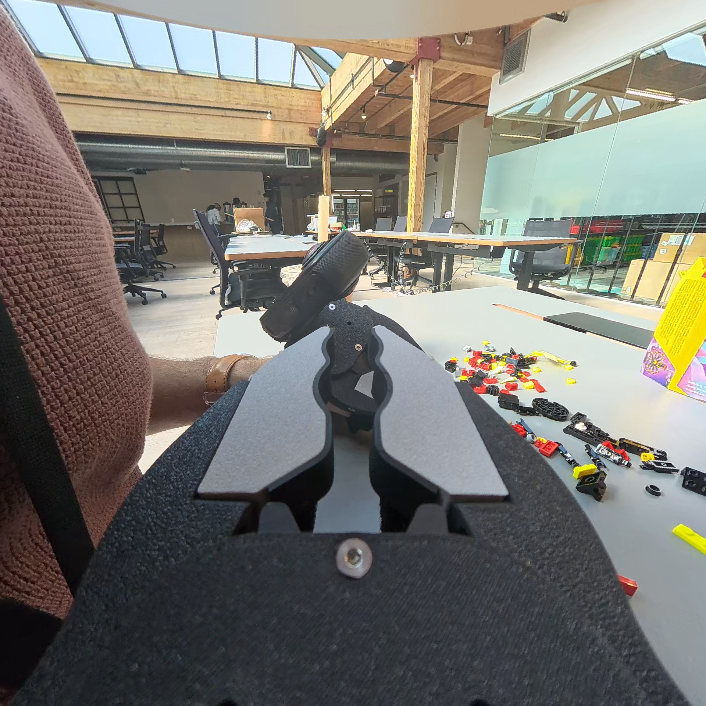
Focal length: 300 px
<question>Measured from the camera, is the surface at x=438, y=397 farther than the surface at x=172, y=43? True or false?</question>
<answer>false</answer>
<question>Measured from the camera, is the surface at x=14, y=481 farther than the surface at x=211, y=304? True or false?</question>
<answer>false</answer>
<question>Measured from the camera, is the surface at x=678, y=219 farther than the surface at x=562, y=72? True or false?</question>
<answer>false</answer>
